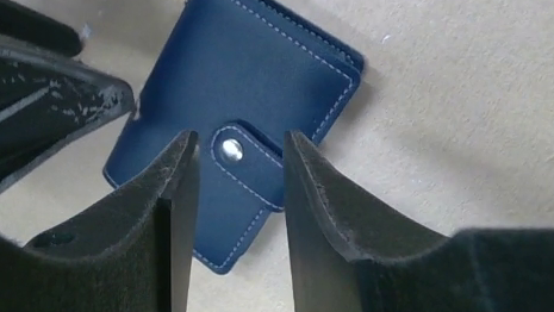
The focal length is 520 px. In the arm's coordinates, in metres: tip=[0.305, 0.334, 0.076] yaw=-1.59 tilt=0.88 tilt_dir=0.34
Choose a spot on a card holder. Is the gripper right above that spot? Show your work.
Card holder: at (255, 76)
Where the gripper would land: (292, 118)
Offset right in the picture ≈ -0.014 m
Offset up in the picture ≈ 0.016 m
Picture right, in the arm's axes = (cos(yaw), sin(yaw)) = (cos(-1.59), sin(-1.59)) = (-0.019, -1.000)
Picture up, in the arm's axes = (-sin(yaw), cos(yaw)) = (1.000, -0.019)
Move = offset right × picture right + offset up × picture up = -0.014 × (-0.019, -1.000) + 0.016 × (1.000, -0.019) = (0.016, 0.014) m
Target = tip + move = (0.305, 0.334) + (0.016, 0.014) = (0.321, 0.348) m
Distance to move = √(0.016² + 0.014²) = 0.021 m
Lined up (within 0.02 m)? 0.021 ≥ 0.02, so no
